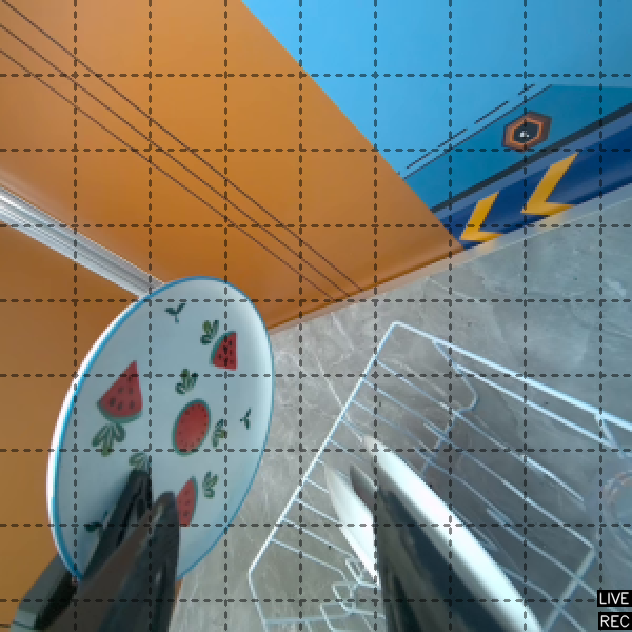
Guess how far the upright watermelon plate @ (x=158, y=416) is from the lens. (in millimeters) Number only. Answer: 244
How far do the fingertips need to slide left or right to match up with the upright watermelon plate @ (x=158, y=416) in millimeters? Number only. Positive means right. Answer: -78
